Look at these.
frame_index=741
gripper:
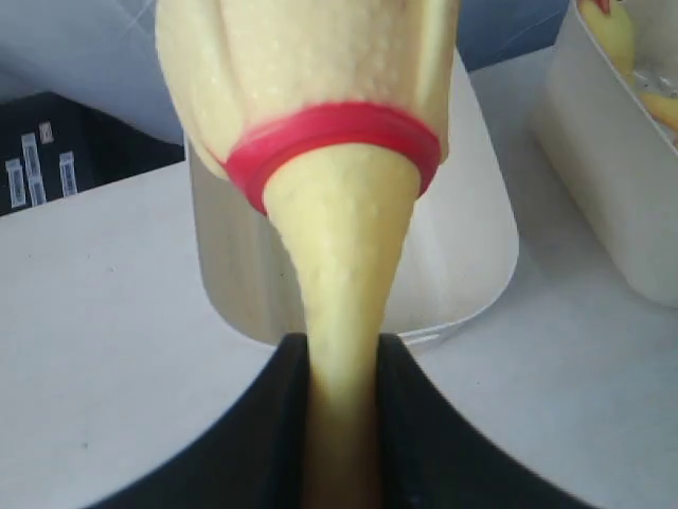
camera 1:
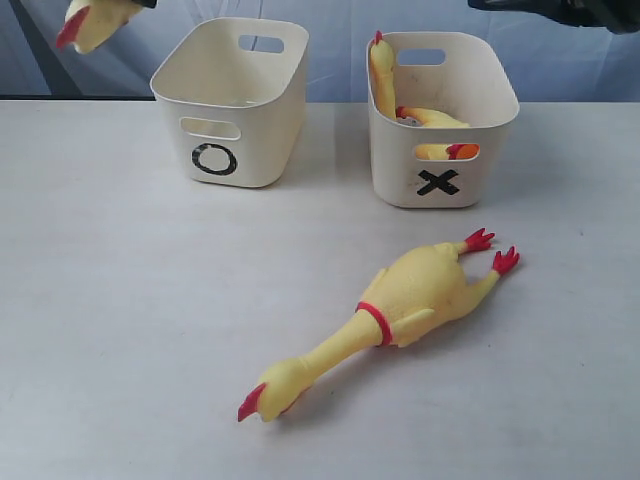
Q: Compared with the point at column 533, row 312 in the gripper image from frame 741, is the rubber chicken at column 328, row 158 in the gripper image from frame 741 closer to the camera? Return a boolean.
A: True
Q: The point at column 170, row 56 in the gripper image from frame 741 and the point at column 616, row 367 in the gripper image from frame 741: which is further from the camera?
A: The point at column 616, row 367 in the gripper image from frame 741.
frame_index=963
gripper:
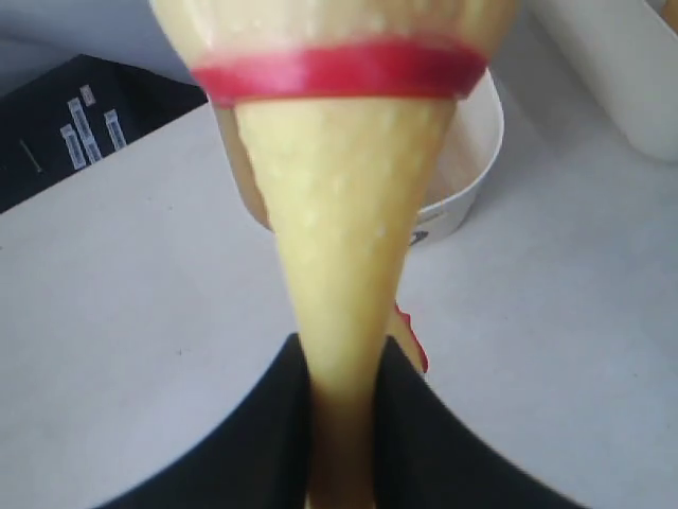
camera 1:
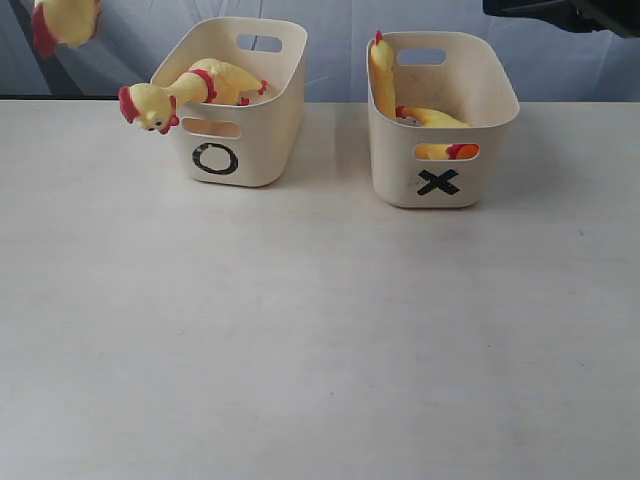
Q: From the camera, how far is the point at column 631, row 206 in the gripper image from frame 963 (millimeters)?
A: 436mm.
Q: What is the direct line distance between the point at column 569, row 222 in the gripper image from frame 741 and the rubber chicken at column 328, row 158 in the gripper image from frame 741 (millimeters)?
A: 399mm.
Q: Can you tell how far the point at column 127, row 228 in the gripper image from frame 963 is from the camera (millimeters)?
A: 509mm.
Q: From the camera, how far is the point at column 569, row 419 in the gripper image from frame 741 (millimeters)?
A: 383mm.
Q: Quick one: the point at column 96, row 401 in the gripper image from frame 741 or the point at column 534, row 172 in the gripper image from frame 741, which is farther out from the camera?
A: The point at column 534, row 172 in the gripper image from frame 741.
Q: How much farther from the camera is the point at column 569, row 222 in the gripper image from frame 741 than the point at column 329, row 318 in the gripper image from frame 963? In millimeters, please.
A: 361mm.
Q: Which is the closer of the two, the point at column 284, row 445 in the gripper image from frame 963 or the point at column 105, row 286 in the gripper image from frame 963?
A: The point at column 284, row 445 in the gripper image from frame 963.
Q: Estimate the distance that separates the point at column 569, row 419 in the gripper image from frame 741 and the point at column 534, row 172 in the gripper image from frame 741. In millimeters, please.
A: 207mm.
